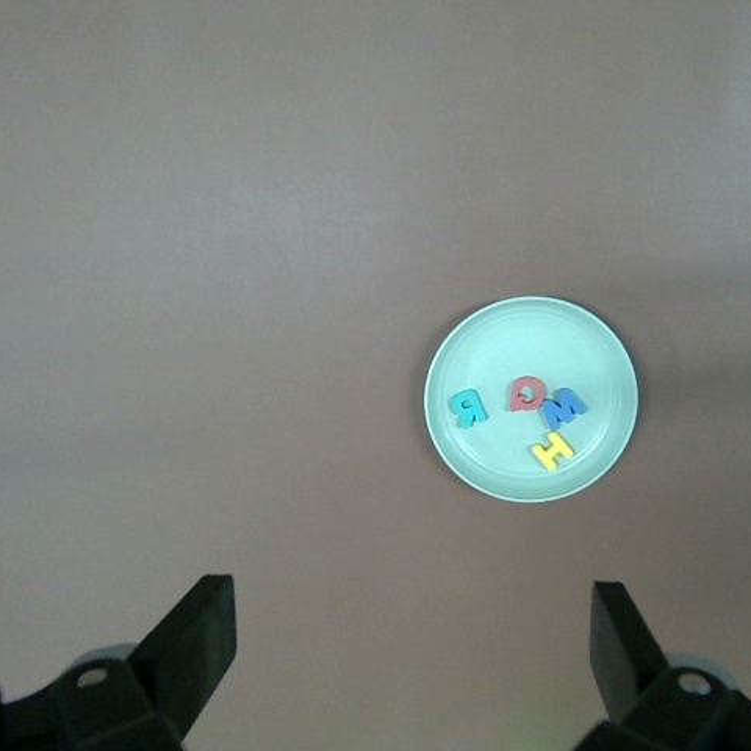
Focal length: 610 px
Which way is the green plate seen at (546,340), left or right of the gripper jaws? From what I can see, right.
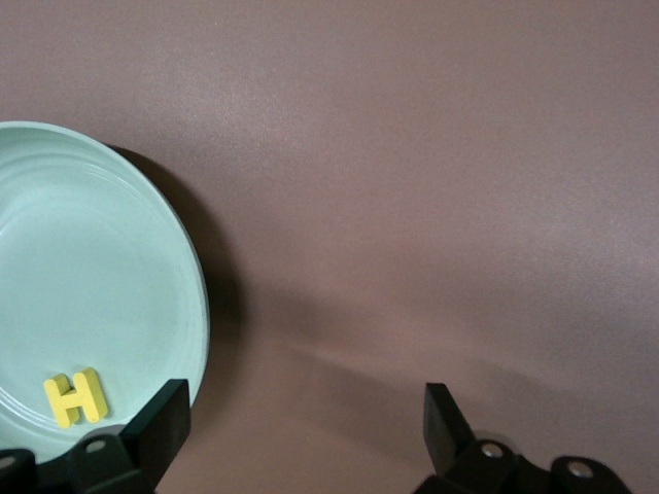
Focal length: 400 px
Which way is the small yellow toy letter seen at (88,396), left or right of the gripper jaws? From what I can see, left.
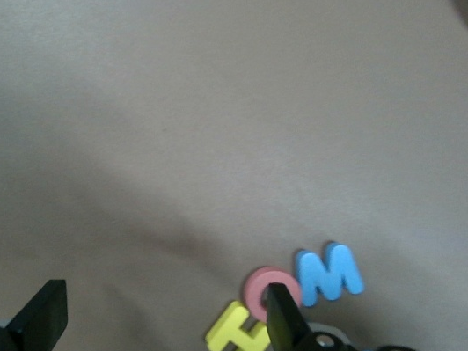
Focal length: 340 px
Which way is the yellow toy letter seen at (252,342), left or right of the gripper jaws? From what I can see, right.
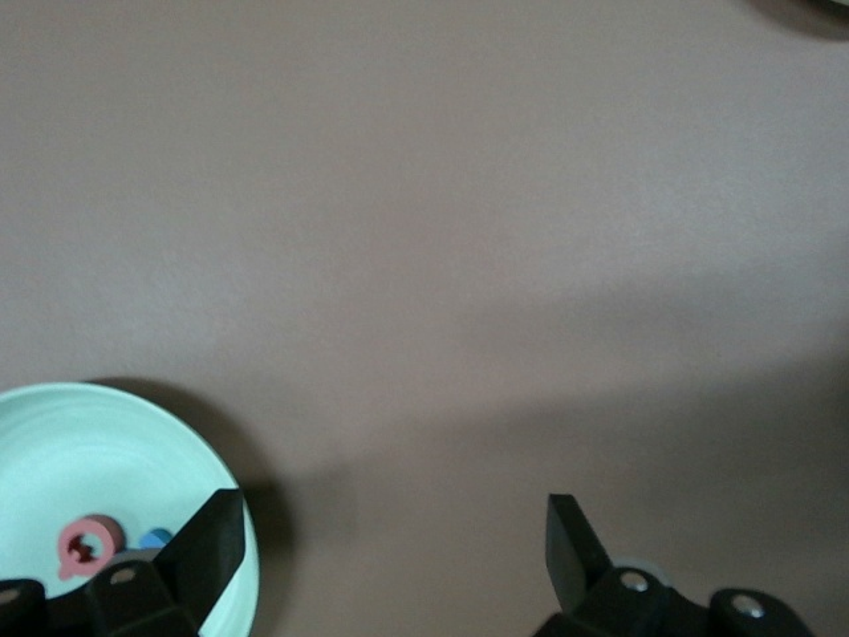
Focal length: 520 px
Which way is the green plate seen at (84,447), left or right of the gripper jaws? From what I can see, left.
